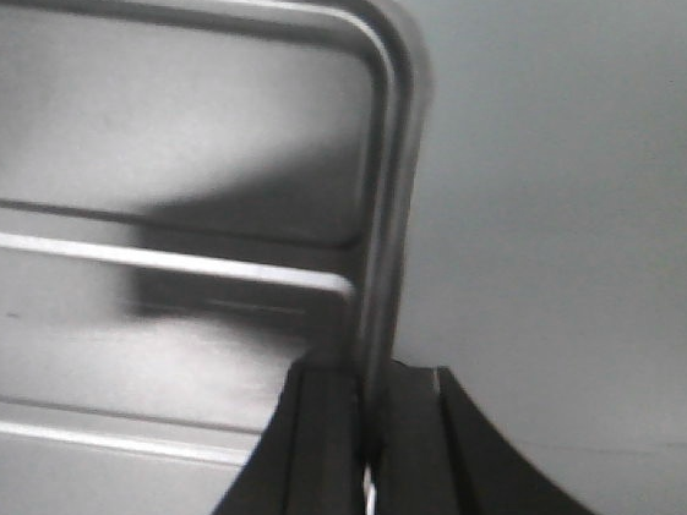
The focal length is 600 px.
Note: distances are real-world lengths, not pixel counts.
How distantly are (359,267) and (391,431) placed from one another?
50mm

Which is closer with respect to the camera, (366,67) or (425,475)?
(425,475)

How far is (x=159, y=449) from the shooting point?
6.28 inches

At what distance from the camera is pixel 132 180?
13.5 centimetres

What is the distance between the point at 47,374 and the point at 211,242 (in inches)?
2.22

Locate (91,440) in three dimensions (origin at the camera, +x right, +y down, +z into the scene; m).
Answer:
(-0.065, 0.047, 0.160)

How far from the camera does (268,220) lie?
0.438ft

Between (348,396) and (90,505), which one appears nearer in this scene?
(348,396)

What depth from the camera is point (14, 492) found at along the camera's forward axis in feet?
0.551

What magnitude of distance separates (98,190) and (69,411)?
0.060 metres

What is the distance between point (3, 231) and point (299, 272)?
0.224 ft

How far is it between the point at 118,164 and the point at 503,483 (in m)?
0.103

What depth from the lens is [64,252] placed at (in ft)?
0.464

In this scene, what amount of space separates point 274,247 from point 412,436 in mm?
60

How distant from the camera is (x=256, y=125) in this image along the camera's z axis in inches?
5.10

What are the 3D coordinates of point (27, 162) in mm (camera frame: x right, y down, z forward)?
(-69, -21, 136)

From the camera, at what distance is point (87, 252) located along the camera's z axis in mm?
140

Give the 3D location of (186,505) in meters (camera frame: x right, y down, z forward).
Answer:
(-0.042, 0.067, 0.166)

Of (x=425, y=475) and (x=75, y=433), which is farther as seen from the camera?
(x=75, y=433)

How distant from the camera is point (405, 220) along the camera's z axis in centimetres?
12.7

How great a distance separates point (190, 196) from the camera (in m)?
0.135
